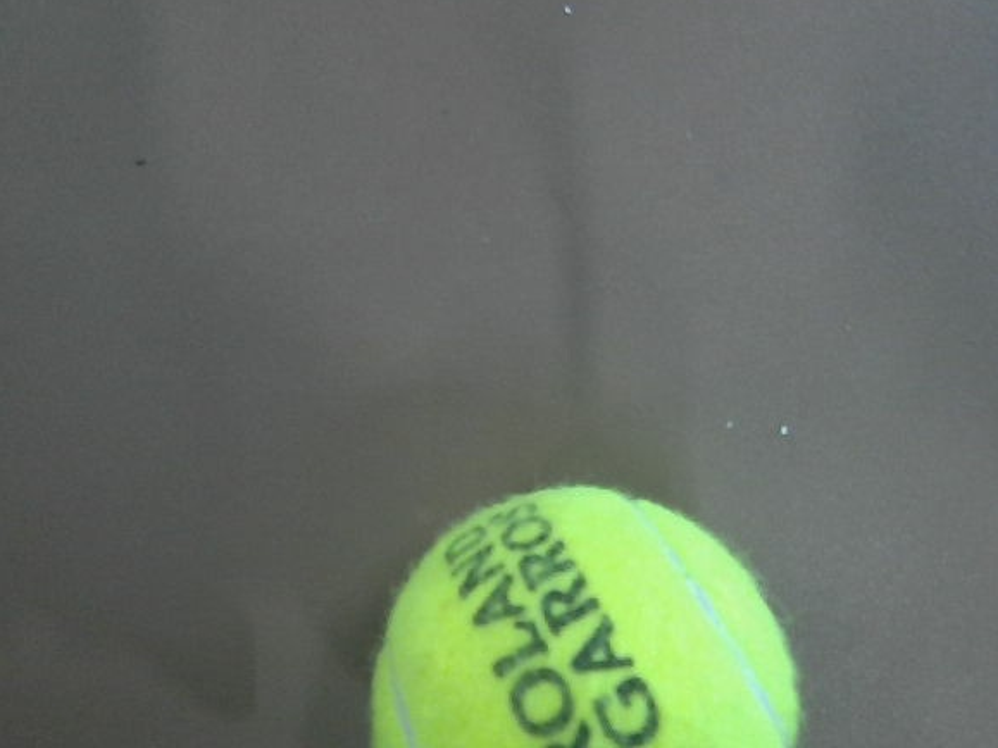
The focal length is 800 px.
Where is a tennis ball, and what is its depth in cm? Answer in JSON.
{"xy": [574, 617], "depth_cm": 10.9}
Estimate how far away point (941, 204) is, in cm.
16.6
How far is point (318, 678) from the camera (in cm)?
16.7
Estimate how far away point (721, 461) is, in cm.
16.7
